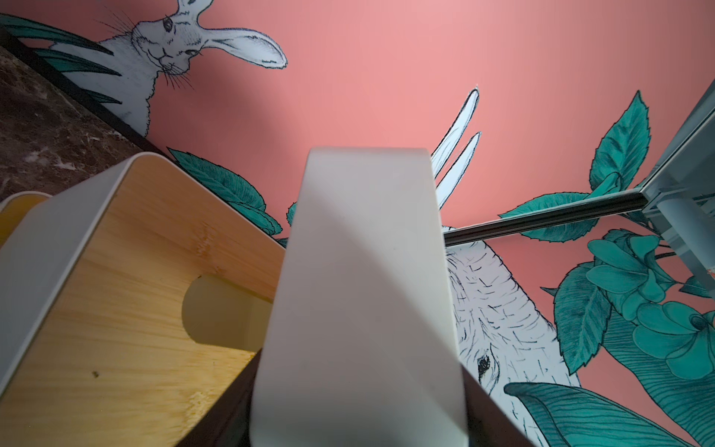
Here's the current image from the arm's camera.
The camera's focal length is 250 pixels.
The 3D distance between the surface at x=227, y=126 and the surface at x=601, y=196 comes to 88.5 centimetres.
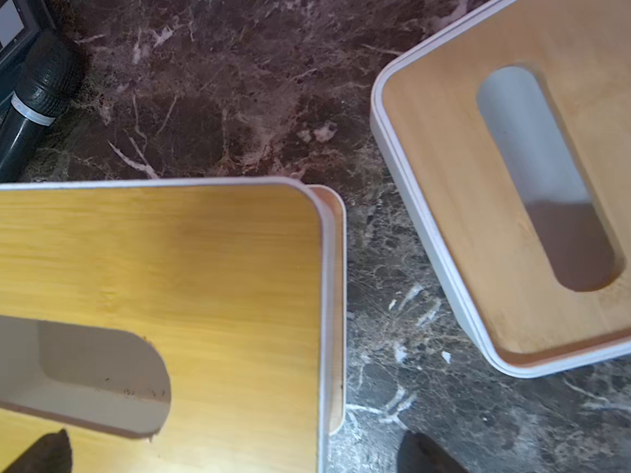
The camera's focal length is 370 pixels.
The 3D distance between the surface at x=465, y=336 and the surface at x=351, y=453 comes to 12.3 centimetres.
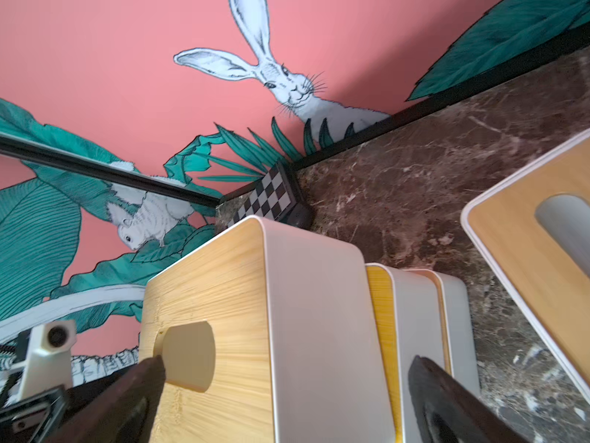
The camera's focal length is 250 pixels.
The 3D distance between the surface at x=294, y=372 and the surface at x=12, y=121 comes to 71.2 centimetres.
